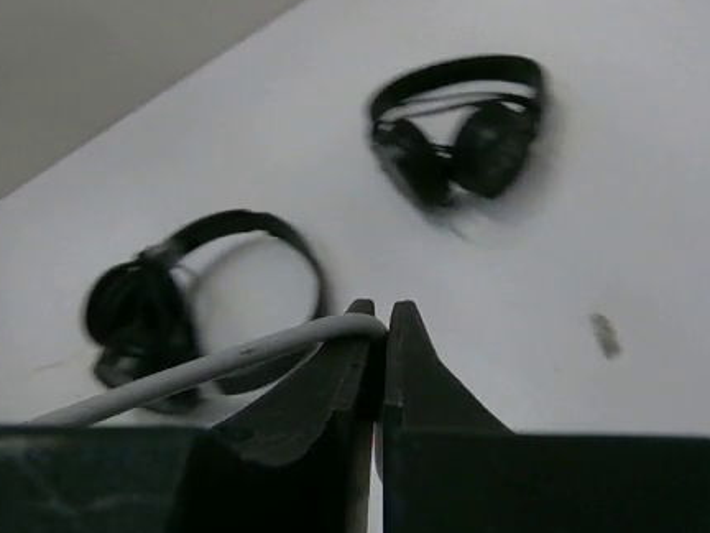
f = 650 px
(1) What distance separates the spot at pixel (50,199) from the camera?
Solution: About 67.8 centimeters
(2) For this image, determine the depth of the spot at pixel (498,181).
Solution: About 45.9 centimeters
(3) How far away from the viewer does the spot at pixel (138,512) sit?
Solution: About 3.2 centimeters
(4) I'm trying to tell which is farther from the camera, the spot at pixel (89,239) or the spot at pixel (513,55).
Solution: The spot at pixel (89,239)
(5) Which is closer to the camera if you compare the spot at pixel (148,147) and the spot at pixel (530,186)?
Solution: The spot at pixel (530,186)
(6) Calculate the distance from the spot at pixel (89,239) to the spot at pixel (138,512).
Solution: About 63.3 centimeters
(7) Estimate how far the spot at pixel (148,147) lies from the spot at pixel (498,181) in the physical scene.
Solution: About 38.6 centimeters
